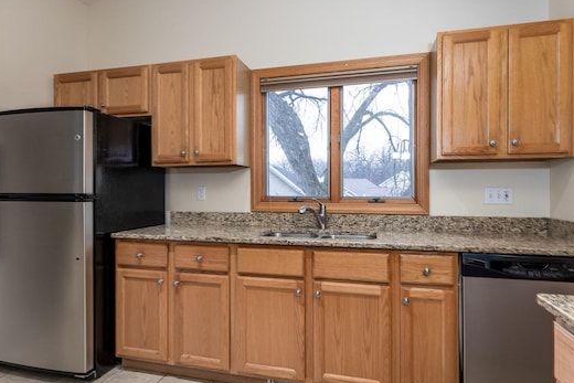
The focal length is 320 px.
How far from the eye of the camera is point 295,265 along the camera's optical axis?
1.88m

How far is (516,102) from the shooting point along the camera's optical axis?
1.84 meters

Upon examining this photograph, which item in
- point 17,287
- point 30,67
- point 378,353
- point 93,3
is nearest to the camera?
point 378,353

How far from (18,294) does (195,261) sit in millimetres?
1187

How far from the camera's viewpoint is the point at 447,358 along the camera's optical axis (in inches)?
66.6

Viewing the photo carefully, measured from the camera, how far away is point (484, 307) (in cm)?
164

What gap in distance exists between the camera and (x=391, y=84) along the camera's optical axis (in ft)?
7.80

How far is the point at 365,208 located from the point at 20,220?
2294 mm

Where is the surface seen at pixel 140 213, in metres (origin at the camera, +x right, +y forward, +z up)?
(-1.11, 2.46, -0.17)

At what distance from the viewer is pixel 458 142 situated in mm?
1930

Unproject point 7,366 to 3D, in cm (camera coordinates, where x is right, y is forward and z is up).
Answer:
(-191, 222, -120)

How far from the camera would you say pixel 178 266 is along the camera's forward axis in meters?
2.07

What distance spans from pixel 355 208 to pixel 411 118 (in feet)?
2.48

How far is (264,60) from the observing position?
2567mm

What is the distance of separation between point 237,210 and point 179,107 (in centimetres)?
90

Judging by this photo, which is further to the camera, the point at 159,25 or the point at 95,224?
the point at 159,25

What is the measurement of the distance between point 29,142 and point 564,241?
10.7 ft

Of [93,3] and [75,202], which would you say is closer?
[75,202]

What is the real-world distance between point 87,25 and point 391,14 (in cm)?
270

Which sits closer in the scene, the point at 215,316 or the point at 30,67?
the point at 215,316

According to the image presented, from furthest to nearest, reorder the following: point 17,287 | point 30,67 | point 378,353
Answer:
point 30,67, point 17,287, point 378,353

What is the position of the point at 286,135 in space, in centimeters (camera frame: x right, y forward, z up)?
(0, 260, 45)

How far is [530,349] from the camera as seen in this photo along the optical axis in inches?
62.7
